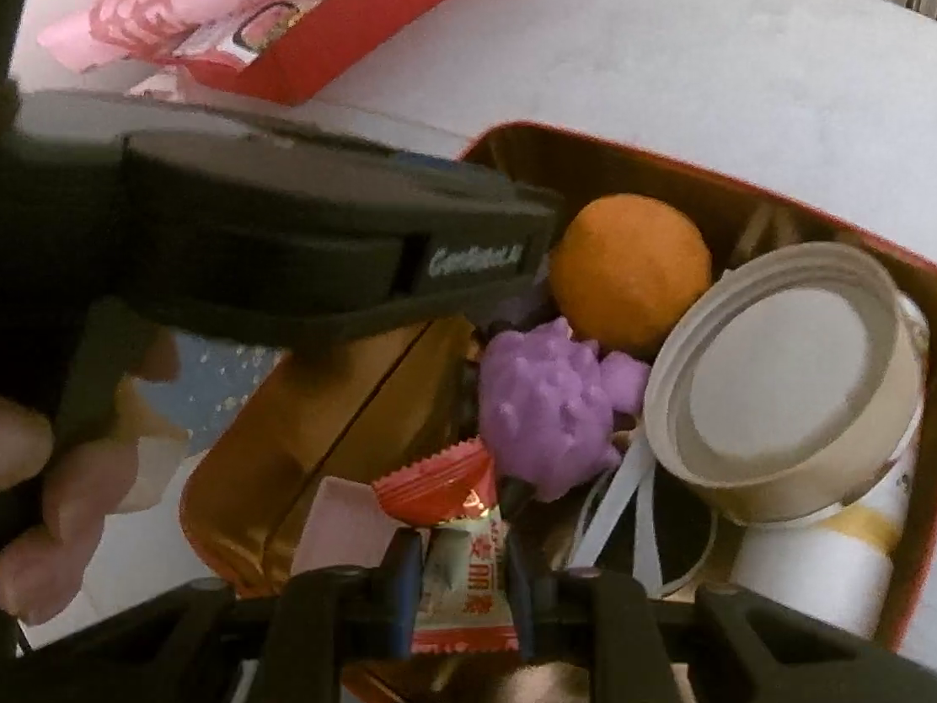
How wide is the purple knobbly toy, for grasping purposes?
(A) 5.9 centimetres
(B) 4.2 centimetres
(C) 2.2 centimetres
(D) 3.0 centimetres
B
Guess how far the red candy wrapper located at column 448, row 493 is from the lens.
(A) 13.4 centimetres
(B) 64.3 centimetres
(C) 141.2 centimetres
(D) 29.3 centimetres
A
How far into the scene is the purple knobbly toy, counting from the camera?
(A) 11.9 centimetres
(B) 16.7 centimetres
B
